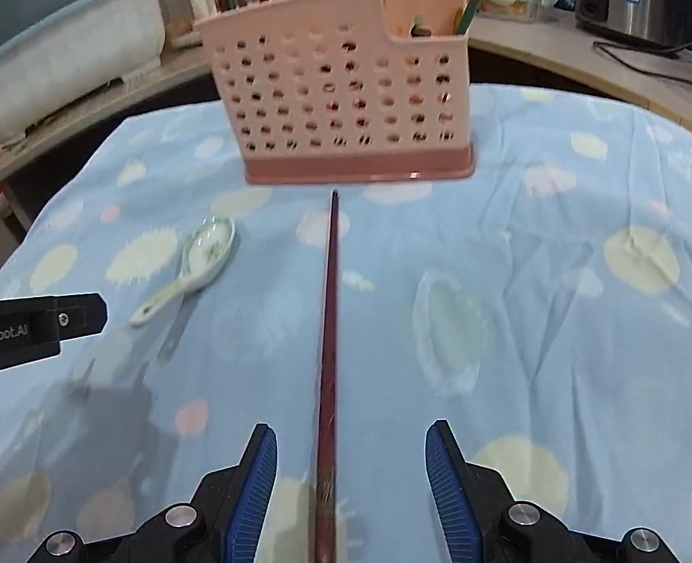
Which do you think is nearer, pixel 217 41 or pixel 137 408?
pixel 137 408

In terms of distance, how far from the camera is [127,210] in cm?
34.7

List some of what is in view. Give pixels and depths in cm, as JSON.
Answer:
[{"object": "white ceramic spoon", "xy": [193, 270], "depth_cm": 25.9}, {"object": "pink perforated utensil holder", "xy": [342, 93], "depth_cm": 26.7}, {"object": "dark red chopstick", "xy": [327, 365], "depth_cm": 19.3}]

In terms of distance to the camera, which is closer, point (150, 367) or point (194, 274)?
point (150, 367)

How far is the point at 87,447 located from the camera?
17.6 cm

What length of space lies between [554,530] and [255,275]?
215mm

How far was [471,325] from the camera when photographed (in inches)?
7.74

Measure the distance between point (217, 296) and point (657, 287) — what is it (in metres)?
0.25

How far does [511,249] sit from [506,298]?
4.0cm

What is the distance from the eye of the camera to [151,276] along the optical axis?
0.27 metres

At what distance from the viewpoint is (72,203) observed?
0.38 m

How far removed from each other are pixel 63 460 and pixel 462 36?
1.105 ft

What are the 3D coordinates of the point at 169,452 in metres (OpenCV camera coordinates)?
(-0.083, 0.077, 0.171)

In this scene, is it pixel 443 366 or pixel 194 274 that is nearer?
pixel 443 366

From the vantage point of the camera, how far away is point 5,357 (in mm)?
88

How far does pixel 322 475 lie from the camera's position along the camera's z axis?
0.15m

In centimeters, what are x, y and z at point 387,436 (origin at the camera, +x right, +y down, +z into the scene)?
(1.7, 6.3, 16.4)

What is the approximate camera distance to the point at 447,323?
7.86 inches
